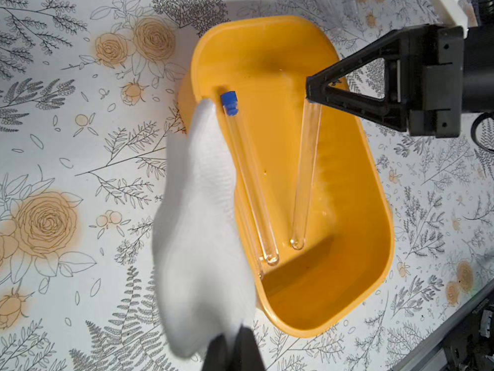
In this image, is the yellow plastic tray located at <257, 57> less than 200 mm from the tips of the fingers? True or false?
false
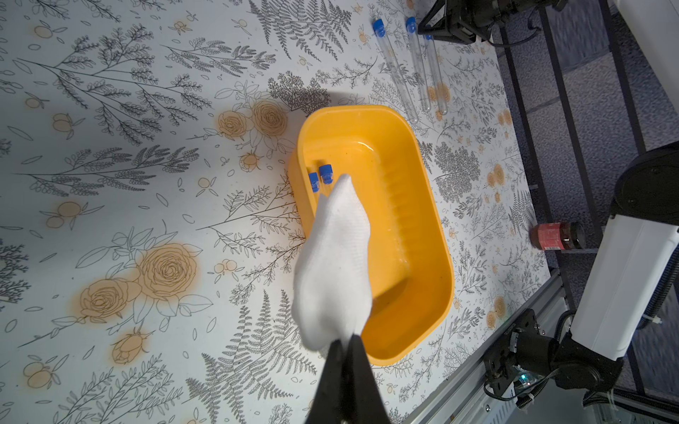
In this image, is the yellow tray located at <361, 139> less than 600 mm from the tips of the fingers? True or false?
true
